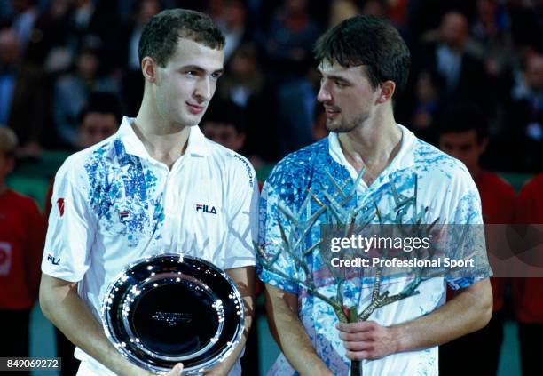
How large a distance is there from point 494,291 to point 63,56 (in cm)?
1009

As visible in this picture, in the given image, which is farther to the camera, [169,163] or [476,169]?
[476,169]

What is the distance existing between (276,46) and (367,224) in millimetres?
12572

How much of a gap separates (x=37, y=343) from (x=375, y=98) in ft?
27.7

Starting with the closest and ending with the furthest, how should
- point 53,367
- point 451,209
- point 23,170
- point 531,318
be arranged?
point 451,209
point 53,367
point 531,318
point 23,170

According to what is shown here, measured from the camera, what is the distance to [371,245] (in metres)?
7.50

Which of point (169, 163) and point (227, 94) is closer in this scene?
point (169, 163)

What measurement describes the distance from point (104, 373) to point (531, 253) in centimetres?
432

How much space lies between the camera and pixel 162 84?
299 inches

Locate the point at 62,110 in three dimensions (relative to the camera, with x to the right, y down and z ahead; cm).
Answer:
(-204, -75, 1948)

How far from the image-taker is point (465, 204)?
24.6 feet

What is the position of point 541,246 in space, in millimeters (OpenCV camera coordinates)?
(1537, 333, 11367)

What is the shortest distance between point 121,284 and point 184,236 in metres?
0.45

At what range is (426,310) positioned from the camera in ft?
24.7

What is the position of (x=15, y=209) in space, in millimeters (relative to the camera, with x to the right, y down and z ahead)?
(-1515, 126, 11828)

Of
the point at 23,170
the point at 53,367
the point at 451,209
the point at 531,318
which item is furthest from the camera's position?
the point at 23,170

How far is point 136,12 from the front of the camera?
21.3m

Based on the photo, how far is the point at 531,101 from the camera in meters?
17.1

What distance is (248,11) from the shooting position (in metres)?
21.0

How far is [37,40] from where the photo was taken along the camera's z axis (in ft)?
68.4

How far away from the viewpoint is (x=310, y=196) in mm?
7559

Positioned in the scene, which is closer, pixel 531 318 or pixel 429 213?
pixel 429 213

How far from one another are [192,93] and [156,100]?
0.87 ft
